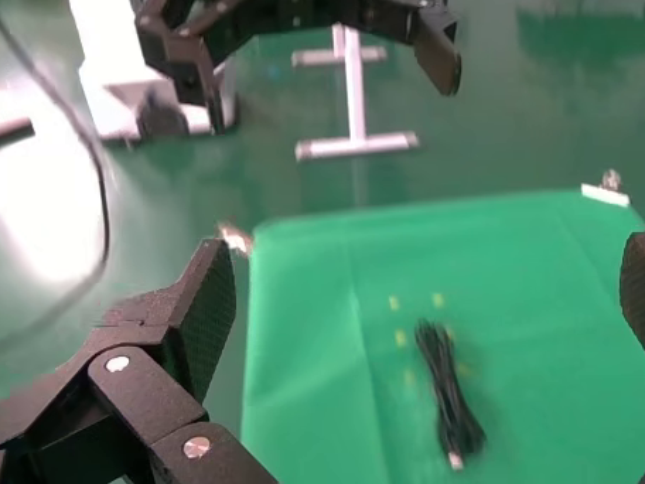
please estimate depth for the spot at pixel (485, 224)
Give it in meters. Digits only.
0.830
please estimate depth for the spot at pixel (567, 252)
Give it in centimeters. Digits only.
77.7
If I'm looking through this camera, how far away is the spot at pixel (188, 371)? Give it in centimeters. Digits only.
12.0
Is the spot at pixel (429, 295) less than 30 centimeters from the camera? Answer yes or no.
No.
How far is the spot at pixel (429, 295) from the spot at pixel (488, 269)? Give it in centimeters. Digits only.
9.1
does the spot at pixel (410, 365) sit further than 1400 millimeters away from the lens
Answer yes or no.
No.
